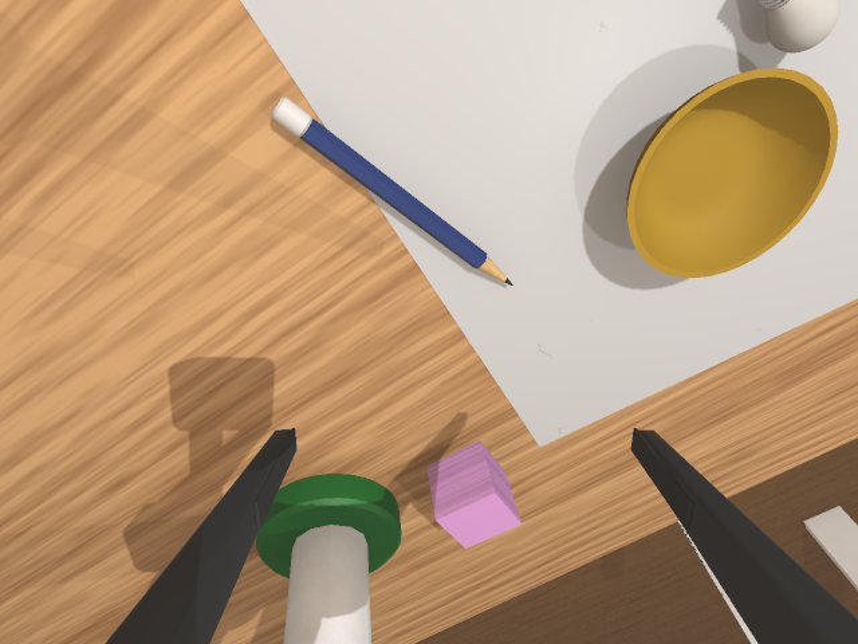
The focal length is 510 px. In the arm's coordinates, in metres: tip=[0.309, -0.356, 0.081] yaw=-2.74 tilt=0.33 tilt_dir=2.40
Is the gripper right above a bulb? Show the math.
Bulb: at (799, 22)
Going straight down, the gripper lands at: (421, 271)
Gap right in the picture ≈ 0.132 m
Gap up in the picture ≈ 0.101 m
Picture right, in the arm's axes = (cos(yaw), sin(yaw)) = (cos(-2.74), sin(-2.74)) = (-0.920, -0.391)
Picture up, in the arm's axes = (-sin(yaw), cos(yaw)) = (0.391, -0.920)
Move = gap right × picture right + gap up × picture up = 0.132 × (-0.920, -0.391) + 0.101 × (0.391, -0.920) = (-0.082, -0.145) m
Goal = tip + move = (0.309, -0.356) + (-0.082, -0.145) = (0.227, -0.501) m
Length of the move = √((-0.082)² + (-0.145)²) = 0.167 m
Lined up (within 0.02 m)? 0.167 ≥ 0.02, so no
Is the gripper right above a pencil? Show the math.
Pencil: at (381, 185)
Going straight down, the gripper lands at: (421, 271)
Gap right in the picture ≈ -0.018 m
Gap up in the picture ≈ 0.046 m
Picture right, in the arm's axes = (cos(yaw), sin(yaw)) = (cos(-2.74), sin(-2.74)) = (-0.920, -0.391)
Picture up, in the arm's axes = (-sin(yaw), cos(yaw)) = (0.391, -0.920)
Move = gap right × picture right + gap up × picture up = -0.018 × (-0.920, -0.391) + 0.046 × (0.391, -0.920) = (0.035, -0.035) m
Goal = tip + move = (0.309, -0.356) + (0.035, -0.035) = (0.344, -0.391) m
Length of the move = √(0.035² + (-0.035)²) = 0.049 m
Lined up (within 0.02 m)? 0.049 ≥ 0.02, so no
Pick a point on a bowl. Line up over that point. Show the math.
Bowl: at (731, 172)
Going straight down, the gripper lands at: (421, 271)
Gap right in the picture ≈ 0.138 m
Gap up in the picture ≈ 0.043 m
Picture right, in the arm's axes = (cos(yaw), sin(yaw)) = (cos(-2.74), sin(-2.74)) = (-0.920, -0.391)
Picture up, in the arm's axes = (-sin(yaw), cos(yaw)) = (0.391, -0.920)
Move = gap right × picture right + gap up × picture up = 0.138 × (-0.920, -0.391) + 0.043 × (0.391, -0.920) = (-0.110, -0.094) m
Goal = tip + move = (0.309, -0.356) + (-0.110, -0.094) = (0.199, -0.450) m
Length of the move = √((-0.110)² + (-0.094)²) = 0.145 m
Lined up before the move (within 0.02 m)? 0.145 ≥ 0.02, so no
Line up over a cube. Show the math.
Cube: at (472, 495)
Going straight down, the gripper lands at: (421, 271)
Gap right in the picture ≈ 0.024 m
Gap up in the picture ≈ -0.126 m
Picture right, in the arm's axes = (cos(yaw), sin(yaw)) = (cos(-2.74), sin(-2.74)) = (-0.920, -0.391)
Picture up, in the arm's axes = (-sin(yaw), cos(yaw)) = (0.391, -0.920)
Move = gap right × picture right + gap up × picture up = 0.024 × (-0.920, -0.391) + (-0.126) × (0.391, -0.920) = (-0.071, 0.107) m
Goal = tip + move = (0.309, -0.356) + (-0.071, 0.107) = (0.238, -0.249) m
Length of the move = √((-0.071)² + 0.107²) = 0.128 m
Lined up before the move (within 0.02 m)? 0.128 ≥ 0.02, so no
